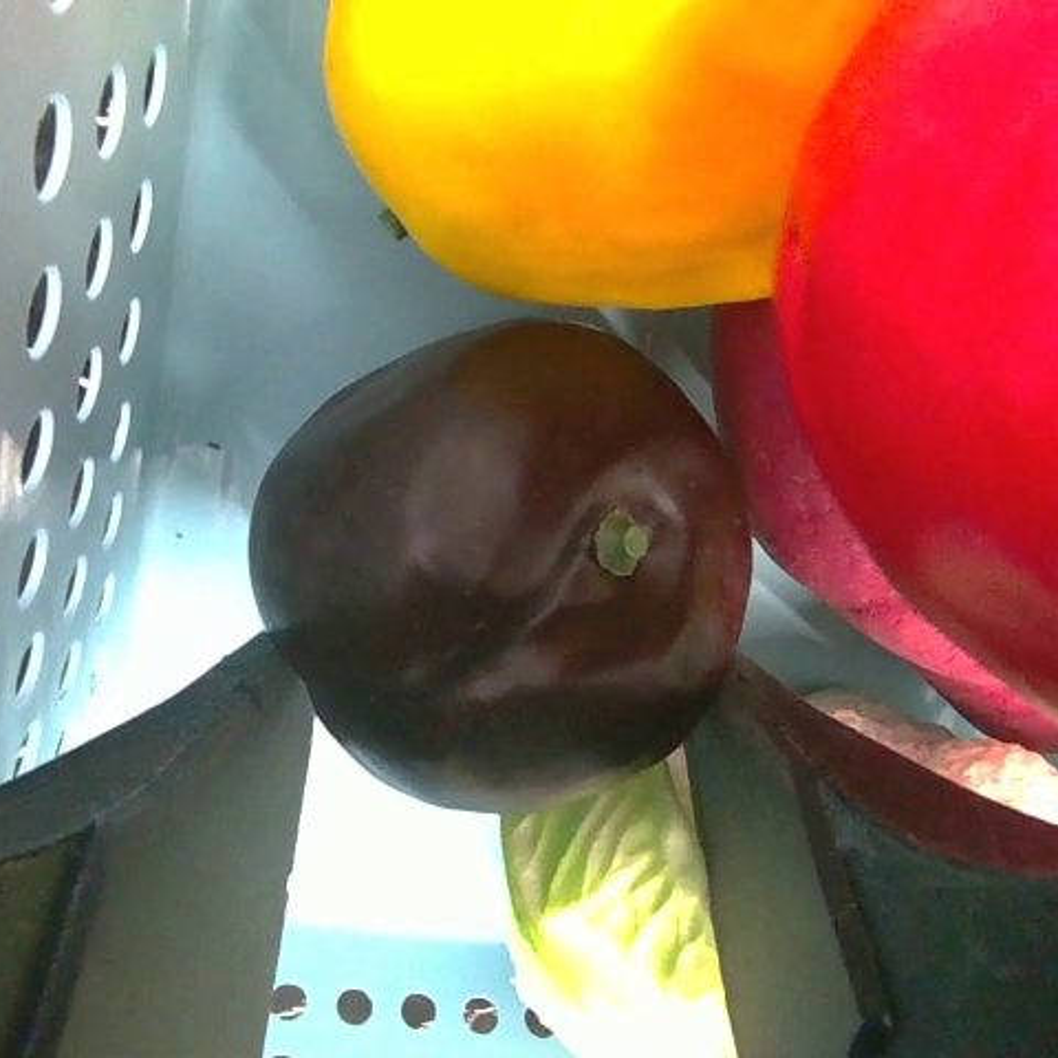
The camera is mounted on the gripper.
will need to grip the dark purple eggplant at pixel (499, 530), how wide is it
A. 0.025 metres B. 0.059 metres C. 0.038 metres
B. 0.059 metres

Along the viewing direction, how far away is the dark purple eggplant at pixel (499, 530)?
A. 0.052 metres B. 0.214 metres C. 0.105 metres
C. 0.105 metres

